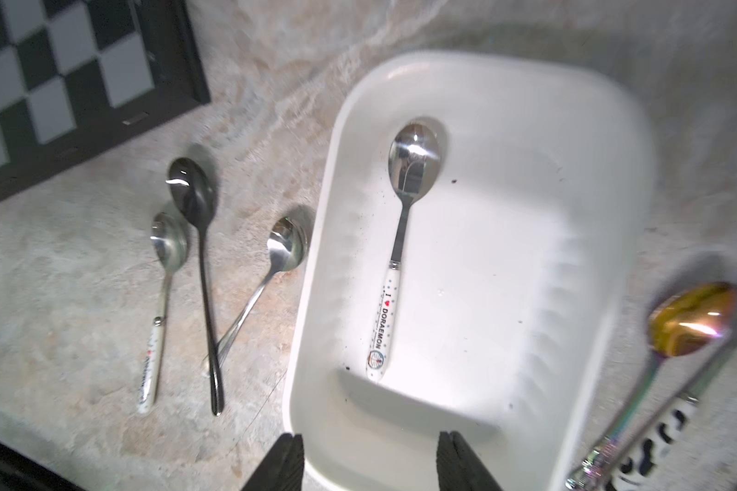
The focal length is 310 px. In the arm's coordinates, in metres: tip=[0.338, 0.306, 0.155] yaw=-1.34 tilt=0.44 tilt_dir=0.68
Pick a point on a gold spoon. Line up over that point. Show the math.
Gold spoon: pixel (689, 320)
Where the gripper would land: (400, 331)
Gap right in the image: about 0.174 m
Gap up in the image: about 0.019 m
Image right, in the arm's axes = (cos(yaw), sin(yaw)) = (cos(-1.34), sin(-1.34)) = (0.229, -0.973)
Image up, in the arm's axes = (-sin(yaw), cos(yaw)) = (0.973, 0.229)
Move = gap right * image right + gap up * image up = 0.174 * (0.229, -0.973) + 0.019 * (0.973, 0.229) = (0.058, -0.165) m
New position = tip + move = (0.338, 0.306) + (0.058, -0.165) = (0.396, 0.141) m
Distance to move = sqrt(0.058^2 + (-0.165)^2) = 0.175 m
Lined up before moving (within 0.02 m)? 0.175 >= 0.02, so no
